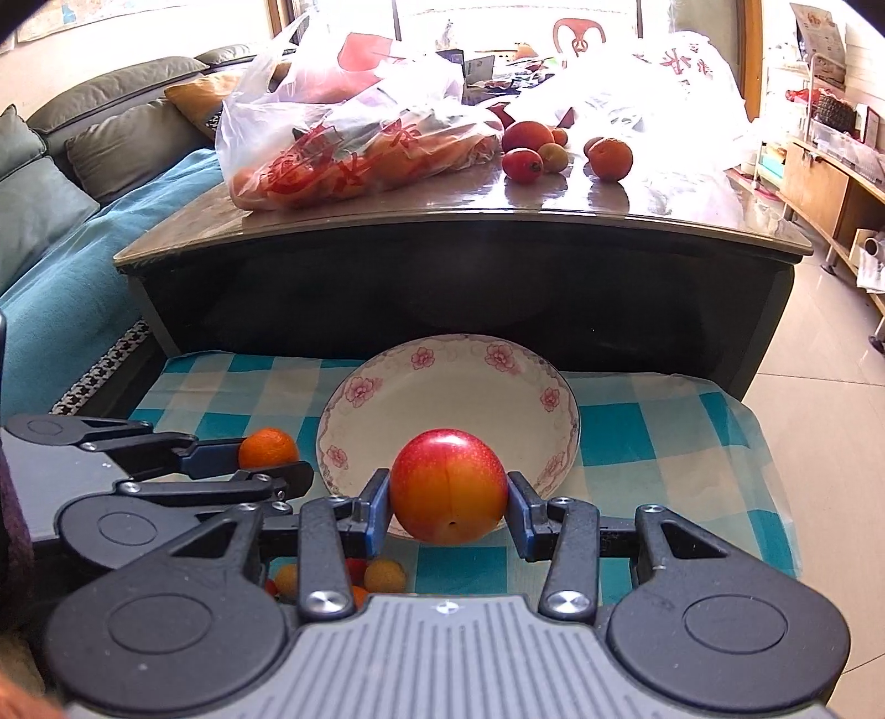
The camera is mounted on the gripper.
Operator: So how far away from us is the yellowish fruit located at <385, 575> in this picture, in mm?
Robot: I'd estimate 219 mm.
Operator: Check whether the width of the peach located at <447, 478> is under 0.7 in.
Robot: no
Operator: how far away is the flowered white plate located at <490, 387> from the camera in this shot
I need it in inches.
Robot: Around 13 in.
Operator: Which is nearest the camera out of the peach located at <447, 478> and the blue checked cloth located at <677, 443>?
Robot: That's the peach.
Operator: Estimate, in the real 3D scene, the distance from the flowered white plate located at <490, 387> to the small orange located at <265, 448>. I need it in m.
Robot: Best guess: 0.19 m.
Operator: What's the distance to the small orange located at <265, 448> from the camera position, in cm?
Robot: Somewhere near 19 cm.
